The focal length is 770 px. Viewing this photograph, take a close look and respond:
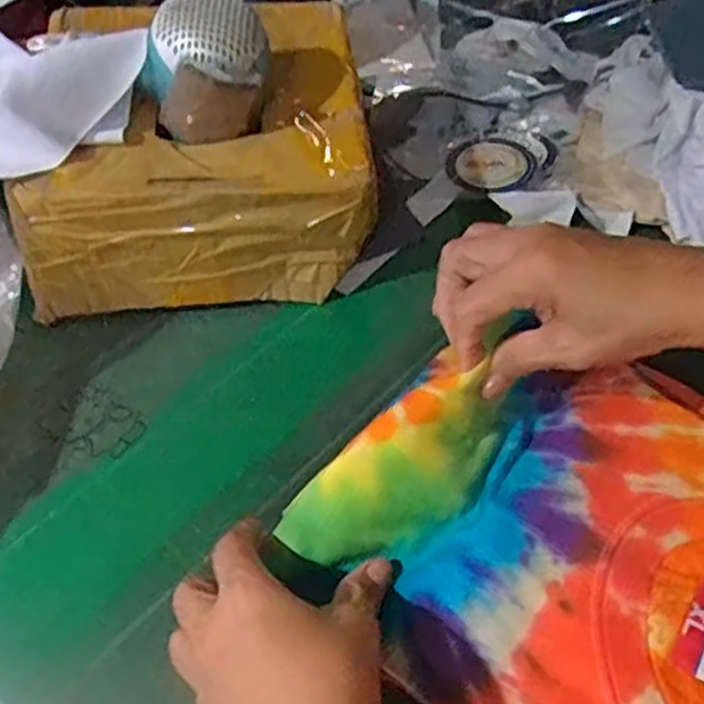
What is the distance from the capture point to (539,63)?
725 millimetres

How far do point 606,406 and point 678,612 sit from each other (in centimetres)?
11.7

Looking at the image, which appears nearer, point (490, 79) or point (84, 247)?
point (84, 247)

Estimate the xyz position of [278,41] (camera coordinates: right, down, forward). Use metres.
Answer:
(-0.056, -0.237, 0.592)

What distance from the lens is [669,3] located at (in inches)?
26.27

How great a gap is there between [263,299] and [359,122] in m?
0.135

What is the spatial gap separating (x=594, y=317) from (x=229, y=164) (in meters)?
0.250

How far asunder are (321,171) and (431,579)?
0.793 feet

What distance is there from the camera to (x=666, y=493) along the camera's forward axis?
400 millimetres

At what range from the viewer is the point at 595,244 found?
0.349 meters

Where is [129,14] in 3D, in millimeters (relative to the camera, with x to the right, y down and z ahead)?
(-166, -252, 580)

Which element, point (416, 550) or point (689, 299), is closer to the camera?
point (689, 299)

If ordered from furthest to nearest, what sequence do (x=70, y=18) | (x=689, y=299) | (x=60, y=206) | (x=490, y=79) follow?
(x=490, y=79)
(x=70, y=18)
(x=60, y=206)
(x=689, y=299)

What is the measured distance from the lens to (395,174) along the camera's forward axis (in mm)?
630

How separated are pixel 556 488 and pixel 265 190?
0.764 ft

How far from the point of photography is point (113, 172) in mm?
465

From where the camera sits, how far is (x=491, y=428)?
1.350ft

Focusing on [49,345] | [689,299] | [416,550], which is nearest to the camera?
[689,299]

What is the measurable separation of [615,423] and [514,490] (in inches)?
2.96

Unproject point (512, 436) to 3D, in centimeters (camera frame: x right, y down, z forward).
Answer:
(8.6, 4.6, 41.5)

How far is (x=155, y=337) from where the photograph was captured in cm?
52.4

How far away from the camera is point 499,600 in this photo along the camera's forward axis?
1.193ft

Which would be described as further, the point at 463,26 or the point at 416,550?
the point at 463,26
